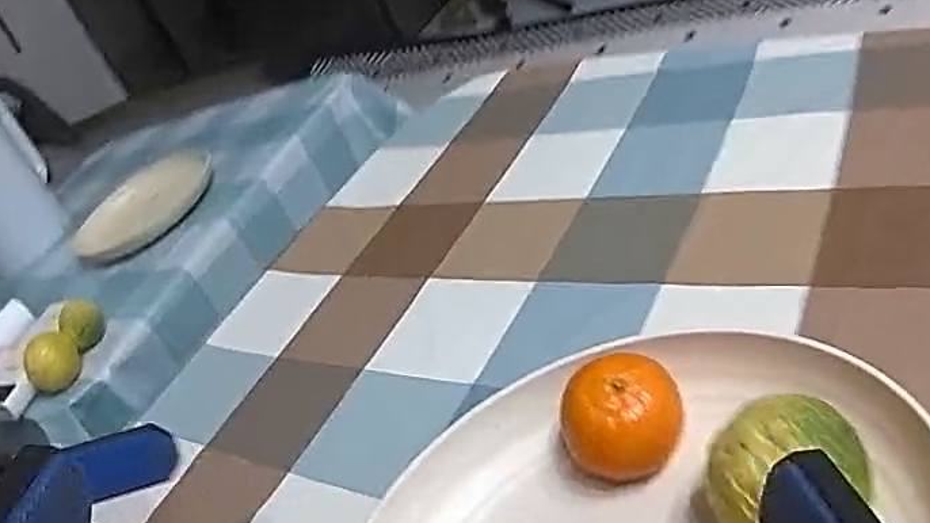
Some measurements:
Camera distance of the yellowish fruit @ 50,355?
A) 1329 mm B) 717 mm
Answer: B
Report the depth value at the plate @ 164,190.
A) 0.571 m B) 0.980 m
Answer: B
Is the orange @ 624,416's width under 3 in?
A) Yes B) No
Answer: A
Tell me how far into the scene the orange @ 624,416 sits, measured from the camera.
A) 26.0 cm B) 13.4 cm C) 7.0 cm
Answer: A
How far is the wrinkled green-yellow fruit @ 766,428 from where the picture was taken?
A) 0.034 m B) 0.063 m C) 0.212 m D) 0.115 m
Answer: C
